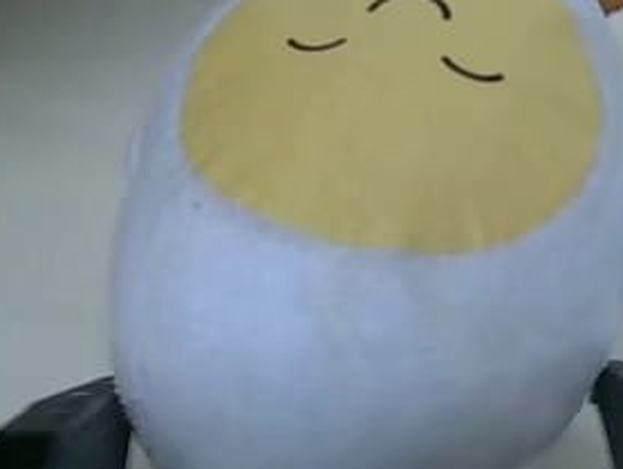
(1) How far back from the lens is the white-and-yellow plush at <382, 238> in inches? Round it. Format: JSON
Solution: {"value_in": 3}
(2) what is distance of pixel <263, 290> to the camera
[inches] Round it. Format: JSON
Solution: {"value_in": 3}
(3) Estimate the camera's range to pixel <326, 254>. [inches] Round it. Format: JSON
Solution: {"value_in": 3}
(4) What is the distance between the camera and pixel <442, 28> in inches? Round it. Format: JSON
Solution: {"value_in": 4}
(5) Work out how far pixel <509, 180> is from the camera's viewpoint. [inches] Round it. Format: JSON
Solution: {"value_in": 3}
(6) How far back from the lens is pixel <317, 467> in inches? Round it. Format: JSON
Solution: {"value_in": 3}
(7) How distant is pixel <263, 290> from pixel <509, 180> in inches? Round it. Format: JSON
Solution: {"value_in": 1}
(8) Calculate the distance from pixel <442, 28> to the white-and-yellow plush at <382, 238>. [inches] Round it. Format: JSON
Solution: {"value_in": 1}
